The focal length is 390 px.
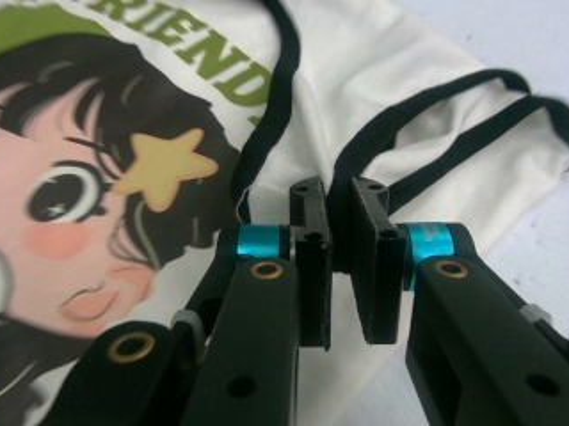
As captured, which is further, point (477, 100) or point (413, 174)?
point (477, 100)

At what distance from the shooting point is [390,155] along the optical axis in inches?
5.50

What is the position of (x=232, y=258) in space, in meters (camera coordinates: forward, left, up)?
(0.083, 0.011, -0.010)

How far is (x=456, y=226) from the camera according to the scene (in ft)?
0.28

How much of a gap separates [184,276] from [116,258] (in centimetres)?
2.2

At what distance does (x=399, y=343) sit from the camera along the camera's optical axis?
11.0cm

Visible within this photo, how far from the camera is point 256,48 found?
179 millimetres

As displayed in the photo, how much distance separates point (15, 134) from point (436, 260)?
0.496ft

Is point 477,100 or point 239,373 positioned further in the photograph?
point 477,100

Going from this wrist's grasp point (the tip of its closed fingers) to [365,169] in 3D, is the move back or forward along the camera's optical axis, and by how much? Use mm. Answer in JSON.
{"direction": "forward", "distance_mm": 22}

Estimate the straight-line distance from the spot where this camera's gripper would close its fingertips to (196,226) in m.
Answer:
0.04

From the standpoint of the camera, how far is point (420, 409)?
107 mm

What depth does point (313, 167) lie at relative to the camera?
0.14 m

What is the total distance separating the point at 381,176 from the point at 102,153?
0.329 feet

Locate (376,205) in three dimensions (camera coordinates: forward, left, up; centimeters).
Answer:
(9.0, -2.1, 0.2)

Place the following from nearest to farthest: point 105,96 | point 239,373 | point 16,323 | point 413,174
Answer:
point 239,373 < point 16,323 < point 413,174 < point 105,96

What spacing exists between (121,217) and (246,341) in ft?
0.29

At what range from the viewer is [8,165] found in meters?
0.14

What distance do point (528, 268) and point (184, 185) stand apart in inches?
4.89

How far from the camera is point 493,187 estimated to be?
14.3cm

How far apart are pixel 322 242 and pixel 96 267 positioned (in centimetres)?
7.8

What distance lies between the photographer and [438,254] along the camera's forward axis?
3.17 inches

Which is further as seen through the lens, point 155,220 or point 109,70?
point 109,70

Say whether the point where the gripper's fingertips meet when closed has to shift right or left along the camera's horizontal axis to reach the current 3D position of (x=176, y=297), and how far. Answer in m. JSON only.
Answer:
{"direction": "left", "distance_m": 0.044}

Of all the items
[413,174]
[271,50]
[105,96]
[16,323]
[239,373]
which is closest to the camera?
[239,373]

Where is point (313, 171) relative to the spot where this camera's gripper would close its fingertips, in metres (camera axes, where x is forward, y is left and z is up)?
(0.024, 0.002, 0.021)

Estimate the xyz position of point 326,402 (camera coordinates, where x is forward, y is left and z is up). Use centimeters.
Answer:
(10.5, -1.2, -5.2)
